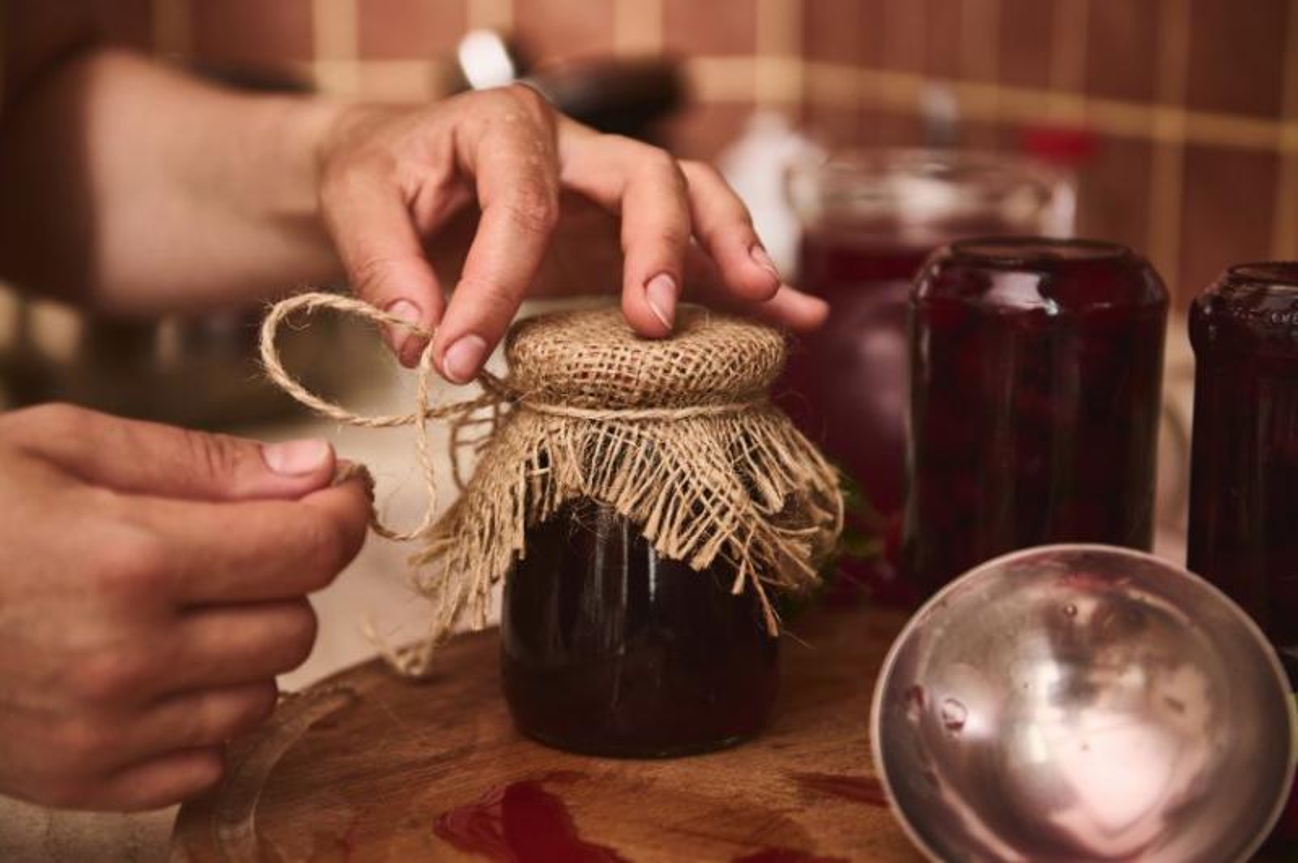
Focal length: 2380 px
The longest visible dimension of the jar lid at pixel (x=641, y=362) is 7cm.
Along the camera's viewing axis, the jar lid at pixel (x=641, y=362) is 59cm out.
